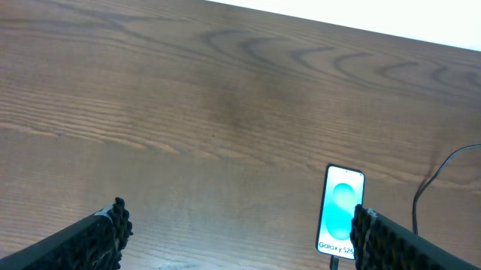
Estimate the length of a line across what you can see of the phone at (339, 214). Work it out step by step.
Physical size ≈ 15.8 cm
Endpoints: (334, 255), (346, 168)
Size in the image = √((346 − 334)² + (255 − 168)²) = 88 px
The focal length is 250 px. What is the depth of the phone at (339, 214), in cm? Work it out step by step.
Distance = focal length × physical size / size in the image = 250 × 15.8 / 88 = 44.9 cm
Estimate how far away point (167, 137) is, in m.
0.455
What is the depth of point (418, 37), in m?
0.581
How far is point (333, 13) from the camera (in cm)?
54.4
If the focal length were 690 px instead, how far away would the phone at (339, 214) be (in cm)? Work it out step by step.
Distance = focal length × physical size / size in the image = 690 × 15.8 / 88 = 123.9 cm
